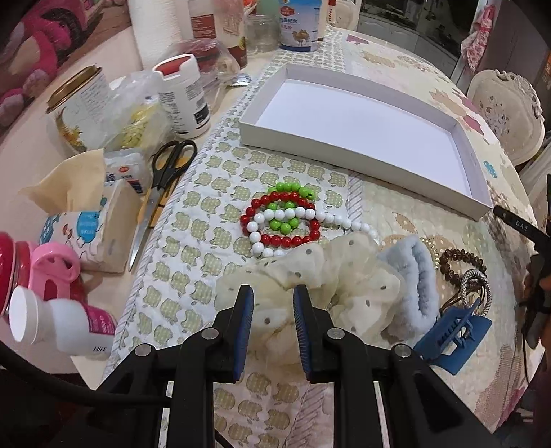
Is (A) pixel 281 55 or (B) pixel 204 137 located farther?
(A) pixel 281 55

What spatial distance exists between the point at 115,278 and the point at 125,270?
1.6 cm

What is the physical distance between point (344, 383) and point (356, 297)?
8.9 centimetres

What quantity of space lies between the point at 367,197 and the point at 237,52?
0.378m

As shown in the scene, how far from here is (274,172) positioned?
0.762ft

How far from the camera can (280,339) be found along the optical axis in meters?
0.128

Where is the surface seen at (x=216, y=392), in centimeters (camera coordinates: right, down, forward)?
(-4.7, 13.1, 13.2)

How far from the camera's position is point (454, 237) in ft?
0.652

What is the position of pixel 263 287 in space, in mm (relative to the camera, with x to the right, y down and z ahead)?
(-8, 43, 148)

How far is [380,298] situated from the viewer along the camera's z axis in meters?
0.132

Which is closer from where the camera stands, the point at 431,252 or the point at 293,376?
the point at 293,376

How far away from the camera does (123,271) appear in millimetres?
181

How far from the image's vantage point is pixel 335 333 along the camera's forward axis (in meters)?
0.074

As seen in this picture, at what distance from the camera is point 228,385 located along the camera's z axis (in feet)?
0.445

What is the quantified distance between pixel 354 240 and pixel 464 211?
0.189 meters

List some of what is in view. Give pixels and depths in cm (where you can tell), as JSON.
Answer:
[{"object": "jar", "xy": [83, 108]}, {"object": "brown bead bracelet", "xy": [461, 256]}, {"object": "tissue pack", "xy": [90, 224], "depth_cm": 15.2}, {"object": "pale blue fluffy band", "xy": [416, 281]}, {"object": "empty white shallow box", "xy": [361, 112], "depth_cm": 29.2}, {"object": "cream dotted scrunchie", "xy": [310, 278], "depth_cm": 15.0}]

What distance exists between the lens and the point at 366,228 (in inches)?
7.70

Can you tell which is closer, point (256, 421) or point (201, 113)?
point (256, 421)
